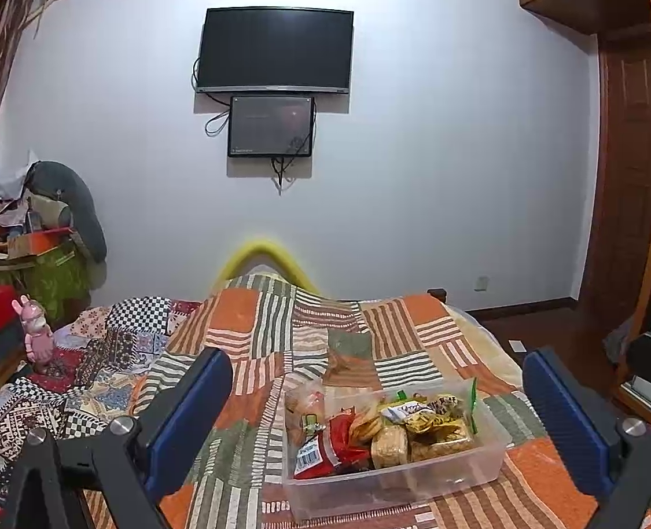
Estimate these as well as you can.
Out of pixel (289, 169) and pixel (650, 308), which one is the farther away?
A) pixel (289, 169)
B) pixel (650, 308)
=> A
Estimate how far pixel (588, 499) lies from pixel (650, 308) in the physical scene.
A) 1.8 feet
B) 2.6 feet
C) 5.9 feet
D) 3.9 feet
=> D
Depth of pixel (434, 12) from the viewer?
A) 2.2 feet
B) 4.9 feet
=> B
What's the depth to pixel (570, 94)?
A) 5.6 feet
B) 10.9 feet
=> A
